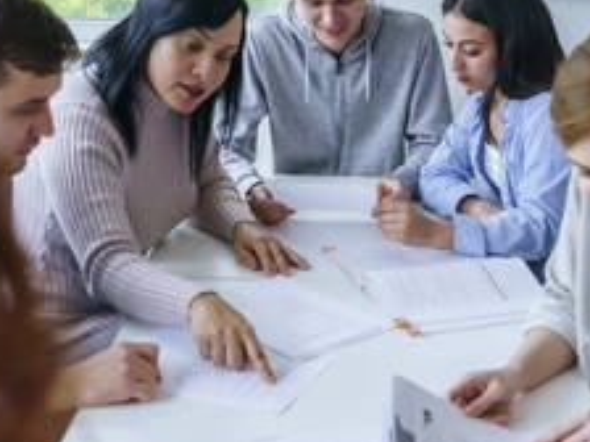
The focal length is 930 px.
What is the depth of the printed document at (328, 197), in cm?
236.9
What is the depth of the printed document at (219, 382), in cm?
135.9
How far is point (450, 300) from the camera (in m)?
1.727
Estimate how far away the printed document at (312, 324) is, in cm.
158.1
